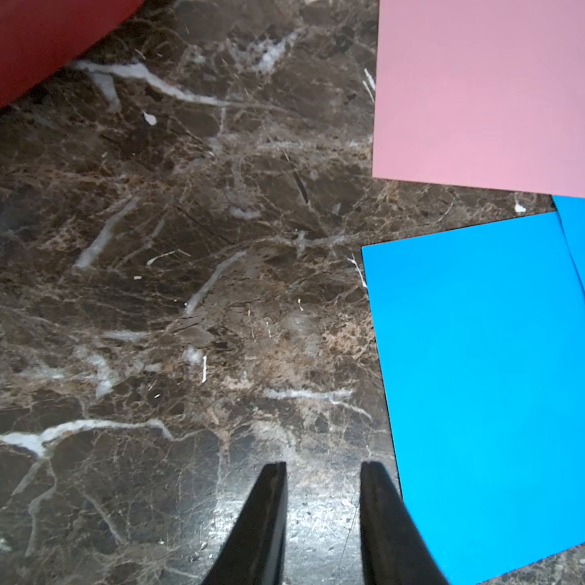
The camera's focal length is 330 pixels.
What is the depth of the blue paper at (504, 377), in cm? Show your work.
Real span: about 19.5 cm
Edge pixels: (450, 232), (569, 547)
Span in pixels = sqrt((569 - 450)^2 + (547 - 232)^2) = 337 px
Depth = focal length * real span / span in pixels = 330 * 19.5 / 337 = 19.1 cm
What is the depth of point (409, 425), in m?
0.184
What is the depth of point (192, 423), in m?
0.166
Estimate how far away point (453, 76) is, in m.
0.187
